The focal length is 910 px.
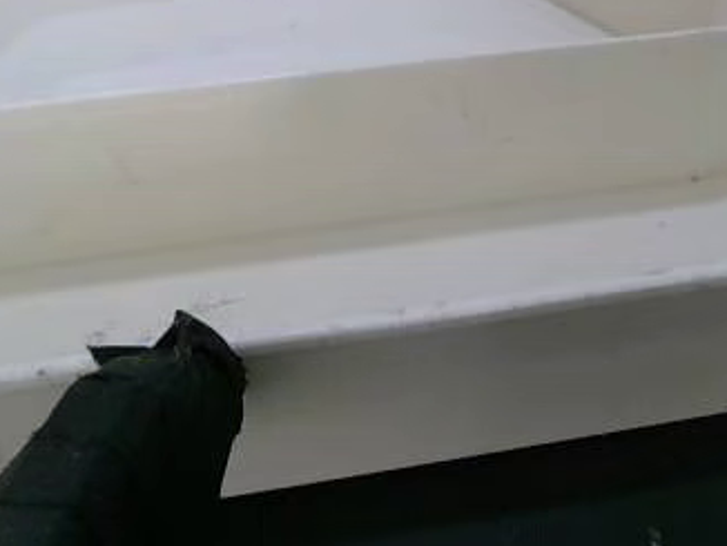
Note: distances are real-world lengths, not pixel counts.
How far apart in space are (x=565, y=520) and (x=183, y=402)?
6.6cm

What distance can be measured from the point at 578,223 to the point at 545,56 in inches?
1.17

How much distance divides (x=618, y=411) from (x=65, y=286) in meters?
0.094

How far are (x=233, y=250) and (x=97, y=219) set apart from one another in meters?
0.024

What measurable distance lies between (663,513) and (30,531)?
91mm

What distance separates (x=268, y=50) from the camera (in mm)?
206

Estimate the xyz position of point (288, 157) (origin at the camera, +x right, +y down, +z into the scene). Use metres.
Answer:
(-0.012, -0.020, 0.157)

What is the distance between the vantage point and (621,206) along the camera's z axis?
158mm

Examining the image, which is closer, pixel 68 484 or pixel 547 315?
pixel 68 484

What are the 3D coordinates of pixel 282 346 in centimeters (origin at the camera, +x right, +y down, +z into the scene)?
(-0.9, 0.8, 10.3)

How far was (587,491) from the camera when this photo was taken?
4.92 inches

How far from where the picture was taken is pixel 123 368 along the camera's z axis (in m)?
0.087

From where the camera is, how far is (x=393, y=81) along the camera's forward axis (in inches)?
5.90

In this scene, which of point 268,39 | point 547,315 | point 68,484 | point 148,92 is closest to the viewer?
point 68,484

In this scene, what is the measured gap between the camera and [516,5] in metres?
0.219

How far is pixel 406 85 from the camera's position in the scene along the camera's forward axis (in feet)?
0.495

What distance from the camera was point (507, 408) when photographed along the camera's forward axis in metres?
0.116

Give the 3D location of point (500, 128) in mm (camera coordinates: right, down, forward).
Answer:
(24, -25, 158)

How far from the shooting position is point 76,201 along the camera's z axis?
0.159m

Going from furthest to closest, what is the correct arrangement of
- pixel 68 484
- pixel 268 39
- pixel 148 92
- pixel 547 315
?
pixel 268 39
pixel 148 92
pixel 547 315
pixel 68 484

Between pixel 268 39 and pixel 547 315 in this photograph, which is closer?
pixel 547 315

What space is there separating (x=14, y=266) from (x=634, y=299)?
10.9 cm

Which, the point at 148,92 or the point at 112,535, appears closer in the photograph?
the point at 112,535
